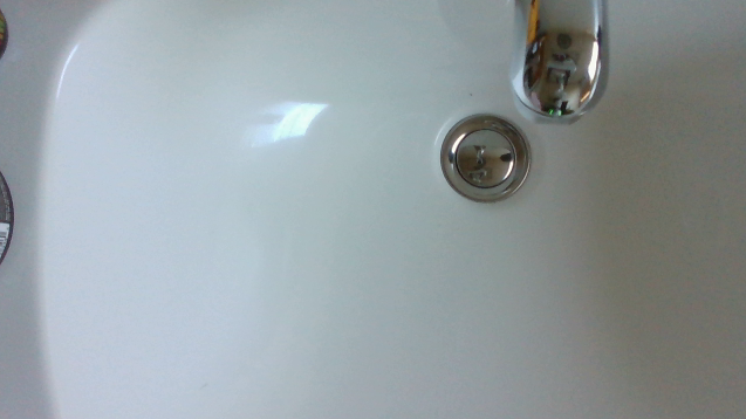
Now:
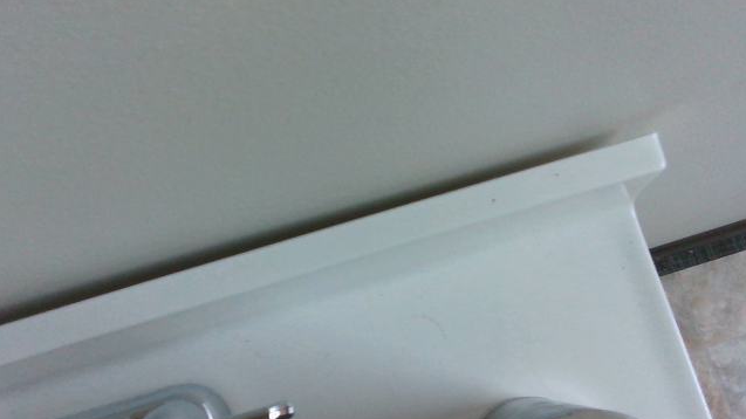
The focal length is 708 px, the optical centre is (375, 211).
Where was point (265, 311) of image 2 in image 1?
out of view
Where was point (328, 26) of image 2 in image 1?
out of view
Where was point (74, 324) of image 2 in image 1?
out of view
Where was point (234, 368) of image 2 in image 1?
out of view
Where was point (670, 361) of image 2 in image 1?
out of view
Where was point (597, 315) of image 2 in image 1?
out of view
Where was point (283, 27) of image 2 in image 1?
out of view
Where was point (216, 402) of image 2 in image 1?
out of view
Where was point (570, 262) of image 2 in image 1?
out of view
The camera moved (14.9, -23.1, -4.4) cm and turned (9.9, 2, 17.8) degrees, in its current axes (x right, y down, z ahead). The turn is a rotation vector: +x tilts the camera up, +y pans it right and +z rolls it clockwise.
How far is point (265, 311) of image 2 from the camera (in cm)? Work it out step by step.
Match in image 1: out of view, so can't triangulate
Depth ≈ 37.5 cm
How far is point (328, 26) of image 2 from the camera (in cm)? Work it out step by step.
Match in image 1: out of view, so can't triangulate
Depth ≈ 18.9 cm
